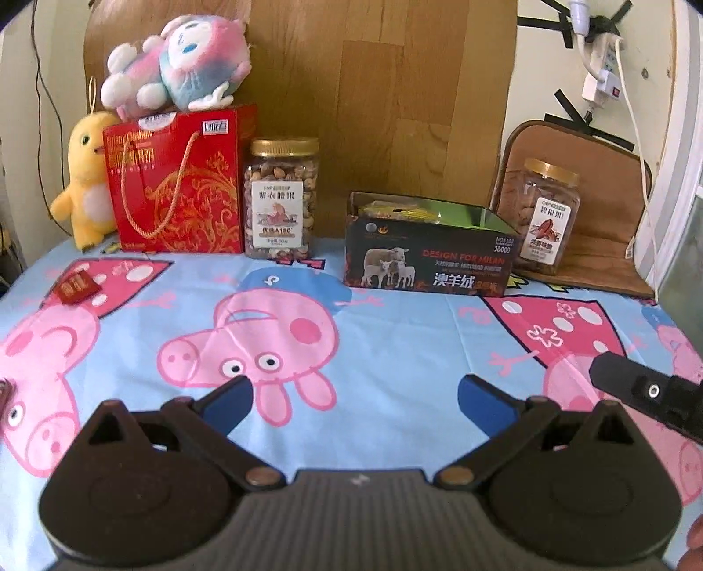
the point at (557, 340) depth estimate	12.4 inches
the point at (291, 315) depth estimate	12.4 inches
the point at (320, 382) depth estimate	9.8 inches
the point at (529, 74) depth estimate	14.9 inches
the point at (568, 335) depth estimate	12.8 inches
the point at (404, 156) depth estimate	18.7 inches
